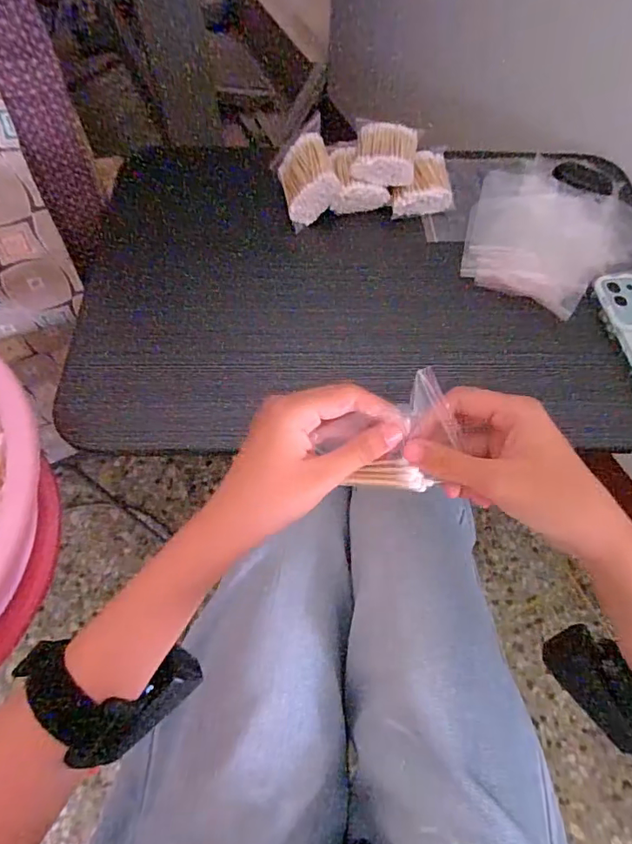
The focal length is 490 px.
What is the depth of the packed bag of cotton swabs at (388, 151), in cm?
51.1
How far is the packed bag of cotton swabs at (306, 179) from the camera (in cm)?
50.9
